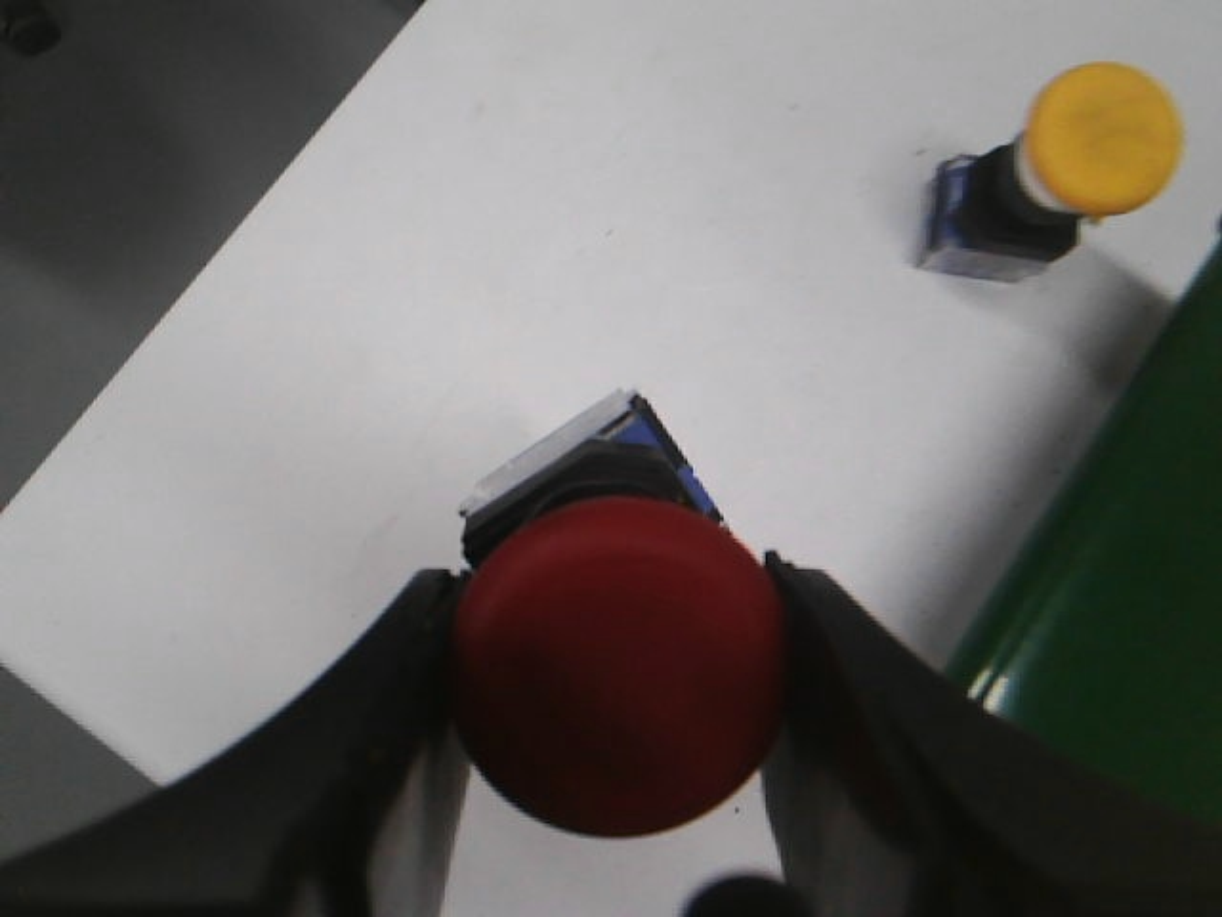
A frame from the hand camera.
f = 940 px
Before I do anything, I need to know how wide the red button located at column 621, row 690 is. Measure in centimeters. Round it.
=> 3 centimeters.
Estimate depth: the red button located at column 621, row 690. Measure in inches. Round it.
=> 4 inches.
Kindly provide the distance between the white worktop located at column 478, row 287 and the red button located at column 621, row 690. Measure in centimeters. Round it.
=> 21 centimeters.
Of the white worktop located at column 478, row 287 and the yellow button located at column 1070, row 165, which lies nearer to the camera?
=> The yellow button.
